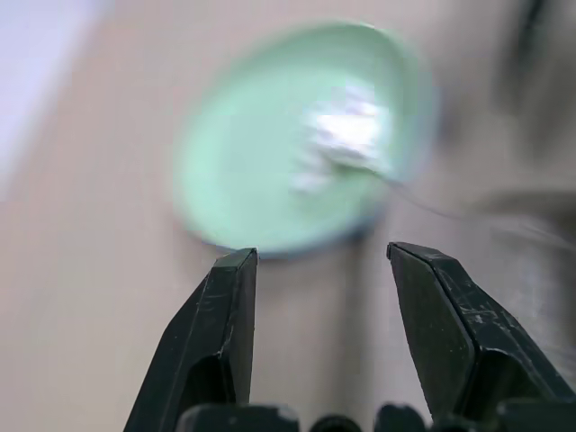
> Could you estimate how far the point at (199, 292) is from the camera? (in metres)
0.074 metres
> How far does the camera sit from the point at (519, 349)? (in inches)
2.4 inches
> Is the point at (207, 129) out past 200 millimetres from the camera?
yes
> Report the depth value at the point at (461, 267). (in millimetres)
79 millimetres
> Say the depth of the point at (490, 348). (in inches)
2.4 inches
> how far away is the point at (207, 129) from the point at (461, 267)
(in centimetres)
28.7 centimetres
